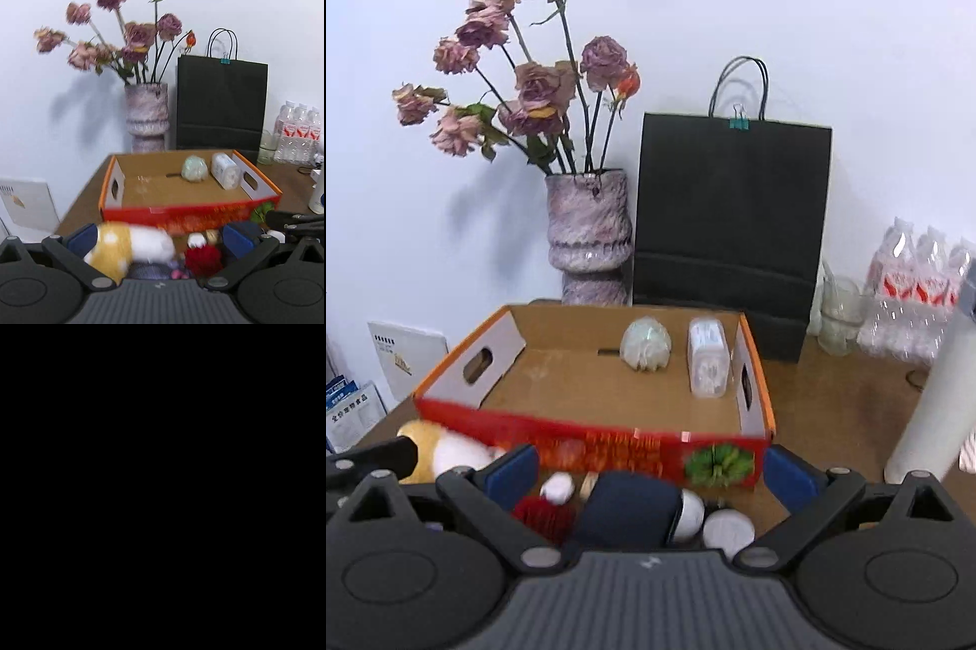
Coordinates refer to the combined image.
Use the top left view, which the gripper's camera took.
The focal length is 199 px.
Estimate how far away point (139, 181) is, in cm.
49.6
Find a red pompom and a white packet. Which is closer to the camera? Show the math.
Red pompom: at (203, 257), depth ≈ 25.0 cm
White packet: at (224, 171), depth ≈ 44.0 cm
Depths: 25.0 < 44.0
Closer: red pompom
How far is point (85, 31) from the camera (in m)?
0.496
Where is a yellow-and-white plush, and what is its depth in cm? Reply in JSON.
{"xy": [127, 248], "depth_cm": 25.3}
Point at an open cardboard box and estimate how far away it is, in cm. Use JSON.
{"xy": [190, 194], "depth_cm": 44.1}
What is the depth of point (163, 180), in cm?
49.4
